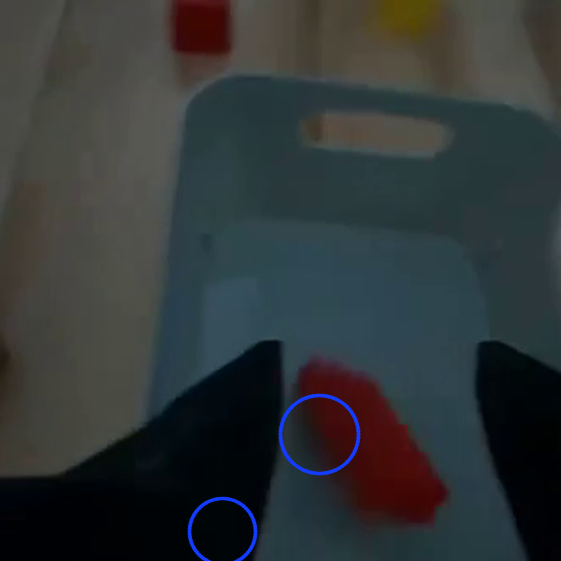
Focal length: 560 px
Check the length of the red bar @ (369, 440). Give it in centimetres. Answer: The physical length of the red bar @ (369, 440) comes to roughly 6.8 centimeters.
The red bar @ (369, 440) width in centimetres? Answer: The red bar @ (369, 440) is roughly 3.1 centimeters across.
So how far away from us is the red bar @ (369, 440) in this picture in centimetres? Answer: The distance from the camera to the red bar @ (369, 440) comes out to 18.7 centimeters.
